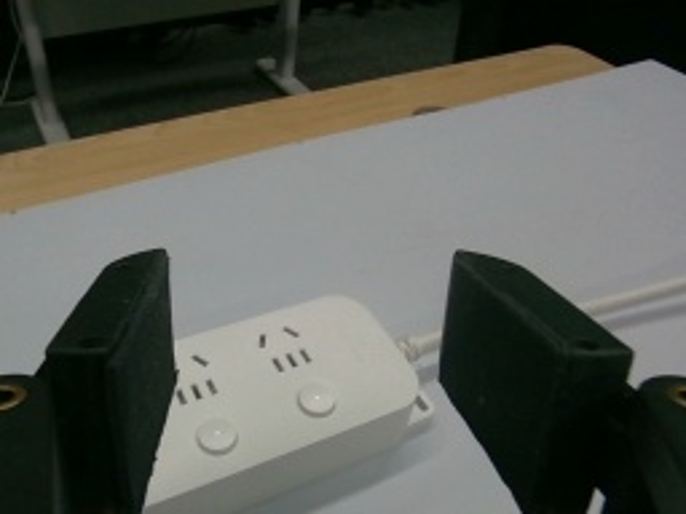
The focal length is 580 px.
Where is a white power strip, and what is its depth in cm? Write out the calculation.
Pixel: (298, 397)
Edges: (196, 336), (261, 498)
Apparent size = √((261 - 196)² + (498 - 336)²) = 175 px
Actual size ≈ 7.1 cm
Depth = focal length · actual size / apparent size = 580 · 7.1 / 175 = 23.5 cm
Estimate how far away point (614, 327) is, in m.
0.314
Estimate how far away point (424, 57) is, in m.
2.136
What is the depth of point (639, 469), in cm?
7.1
